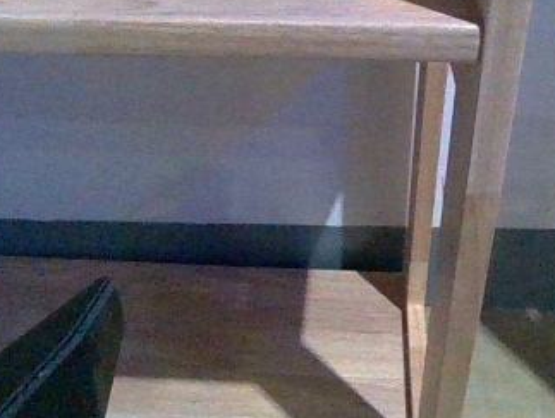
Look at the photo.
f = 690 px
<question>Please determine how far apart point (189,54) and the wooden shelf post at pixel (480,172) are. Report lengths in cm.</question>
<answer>approx. 14.5 cm</answer>
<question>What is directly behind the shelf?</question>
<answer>A pale wall with a dark baseboard</answer>
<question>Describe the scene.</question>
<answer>A wooden shelf unit with an upper and a lower board stands in front of a pale wall with a dark strip along its base. Light and shadow fall across the lower board, and wooden posts support the right side. A dark, pointed object, likely part of the gripper, reaches in from the lower left.</answer>
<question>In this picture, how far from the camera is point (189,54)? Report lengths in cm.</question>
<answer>approx. 30.7 cm</answer>
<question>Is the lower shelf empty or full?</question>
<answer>The visible part of the lower shelf is empty.</answer>
